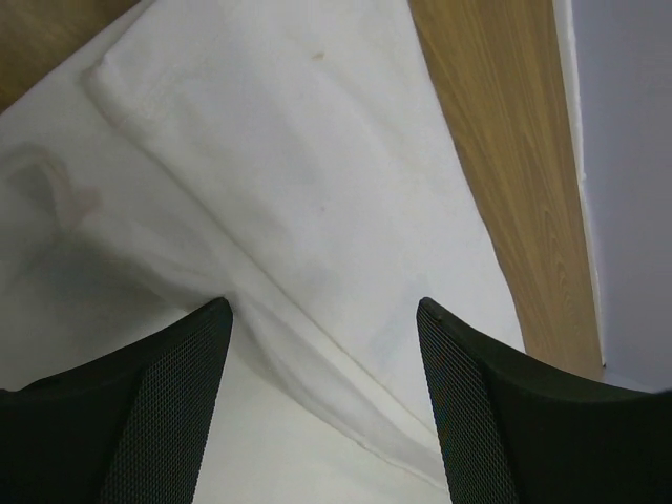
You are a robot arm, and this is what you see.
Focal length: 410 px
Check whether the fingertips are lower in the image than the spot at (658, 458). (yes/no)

no

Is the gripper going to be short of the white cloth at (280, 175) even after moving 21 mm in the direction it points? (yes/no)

yes

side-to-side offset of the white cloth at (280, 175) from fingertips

left 17 mm

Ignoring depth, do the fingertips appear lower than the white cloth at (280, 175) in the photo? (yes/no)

yes

